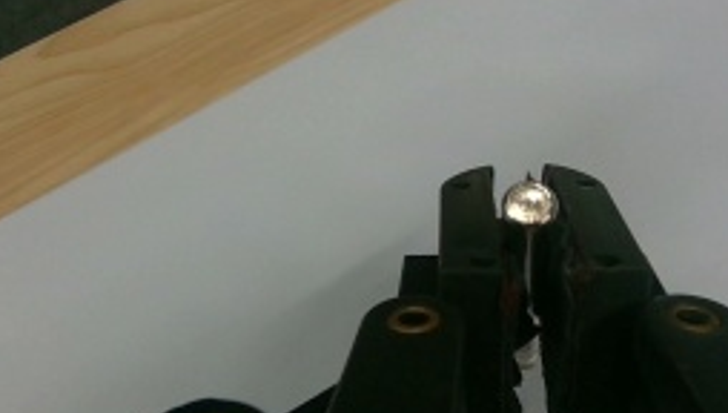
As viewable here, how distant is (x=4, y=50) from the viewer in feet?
4.082

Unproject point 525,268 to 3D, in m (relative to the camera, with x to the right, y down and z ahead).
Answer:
(0.024, 0.009, 0.091)

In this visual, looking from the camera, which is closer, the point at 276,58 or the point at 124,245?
the point at 124,245

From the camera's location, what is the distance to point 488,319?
0.077 m

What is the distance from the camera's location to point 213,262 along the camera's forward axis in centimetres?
16.8

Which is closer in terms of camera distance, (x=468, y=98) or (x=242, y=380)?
(x=242, y=380)

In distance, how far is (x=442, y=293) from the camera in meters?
0.078

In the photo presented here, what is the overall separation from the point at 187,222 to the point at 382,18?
0.087m

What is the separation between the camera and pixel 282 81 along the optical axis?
194mm

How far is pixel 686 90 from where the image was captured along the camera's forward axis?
0.163 meters

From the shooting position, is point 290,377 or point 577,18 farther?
point 577,18

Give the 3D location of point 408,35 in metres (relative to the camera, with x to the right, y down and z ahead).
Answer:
(0.014, -0.053, 0.194)

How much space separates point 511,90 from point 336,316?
0.081 m

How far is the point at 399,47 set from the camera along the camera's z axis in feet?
0.630

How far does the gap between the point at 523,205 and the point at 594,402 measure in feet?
0.101

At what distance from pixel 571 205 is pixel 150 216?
12.6cm

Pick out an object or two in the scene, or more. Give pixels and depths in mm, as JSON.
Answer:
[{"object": "small metal pin", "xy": [528, 205], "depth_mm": 93}]

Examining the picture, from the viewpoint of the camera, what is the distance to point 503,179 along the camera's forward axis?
0.161 metres
